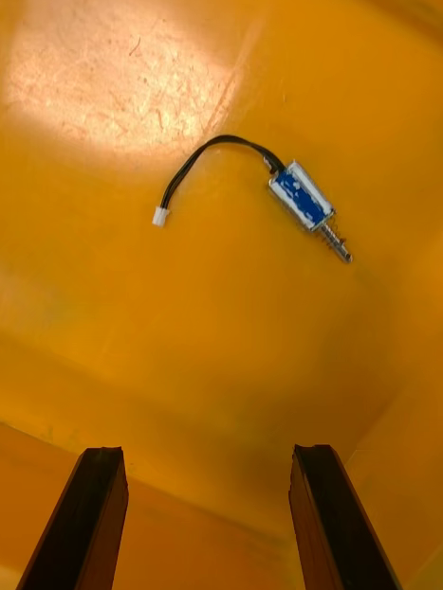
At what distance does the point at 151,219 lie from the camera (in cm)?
17.6

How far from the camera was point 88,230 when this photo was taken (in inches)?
7.02

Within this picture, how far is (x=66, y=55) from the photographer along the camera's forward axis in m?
0.15

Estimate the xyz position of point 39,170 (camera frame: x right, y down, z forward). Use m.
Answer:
(-0.086, -0.058, 0.170)

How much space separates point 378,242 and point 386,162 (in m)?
0.04

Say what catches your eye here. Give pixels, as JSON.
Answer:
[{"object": "black cable", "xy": [193, 158]}]

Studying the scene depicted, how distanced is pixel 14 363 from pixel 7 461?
0.05 m

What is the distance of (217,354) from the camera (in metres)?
0.20

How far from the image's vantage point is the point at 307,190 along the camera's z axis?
15.9 centimetres

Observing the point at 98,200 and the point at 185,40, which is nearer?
the point at 185,40

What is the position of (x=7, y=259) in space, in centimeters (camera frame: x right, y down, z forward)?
(-10.8, -1.8, 18.3)

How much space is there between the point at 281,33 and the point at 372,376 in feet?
0.56

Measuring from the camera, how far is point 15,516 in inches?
6.97

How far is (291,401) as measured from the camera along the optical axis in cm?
20.6

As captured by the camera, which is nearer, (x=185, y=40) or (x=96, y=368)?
(x=185, y=40)

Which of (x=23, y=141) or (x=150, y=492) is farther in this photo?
(x=150, y=492)

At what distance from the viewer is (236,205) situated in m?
0.17

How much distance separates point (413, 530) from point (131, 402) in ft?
0.47
